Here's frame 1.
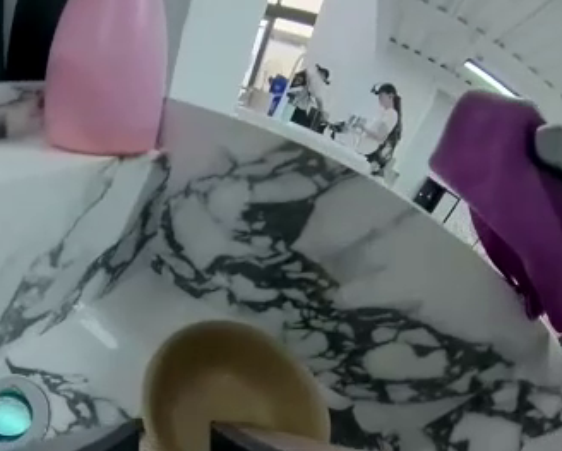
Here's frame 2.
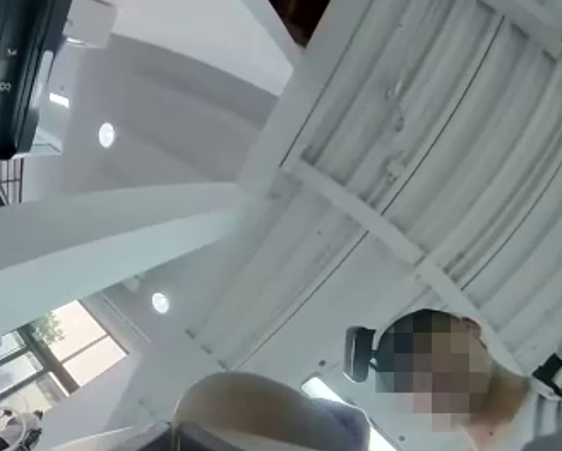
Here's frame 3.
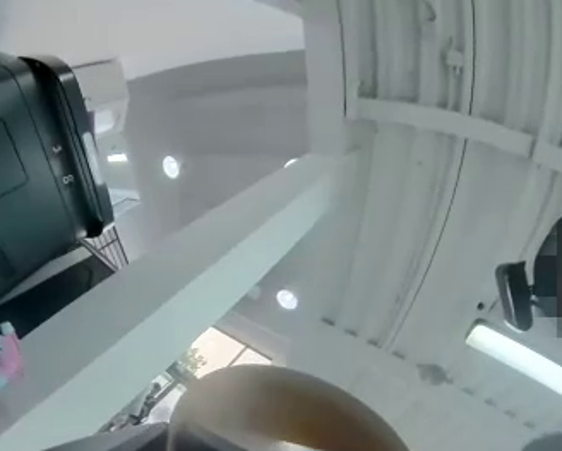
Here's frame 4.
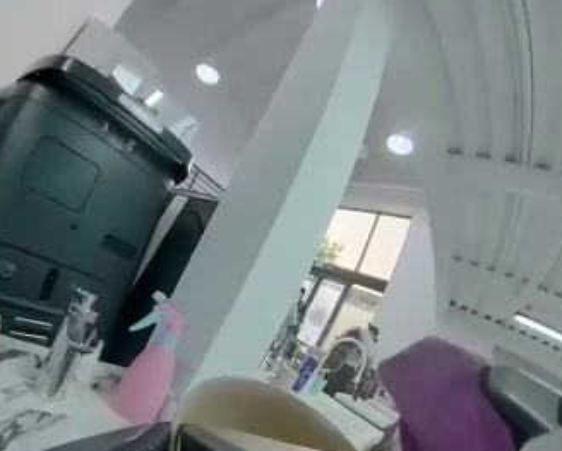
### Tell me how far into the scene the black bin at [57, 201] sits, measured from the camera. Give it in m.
approximately 0.436 metres

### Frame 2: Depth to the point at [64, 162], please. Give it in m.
approximately 3.871 metres

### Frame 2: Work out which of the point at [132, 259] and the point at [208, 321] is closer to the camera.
the point at [132, 259]

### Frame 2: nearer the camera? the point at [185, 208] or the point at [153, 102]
the point at [185, 208]

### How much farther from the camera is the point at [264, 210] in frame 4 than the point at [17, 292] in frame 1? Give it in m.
0.541 metres

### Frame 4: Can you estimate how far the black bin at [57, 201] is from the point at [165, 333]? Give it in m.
approximately 0.398 metres

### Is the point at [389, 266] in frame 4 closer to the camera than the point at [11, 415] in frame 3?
no

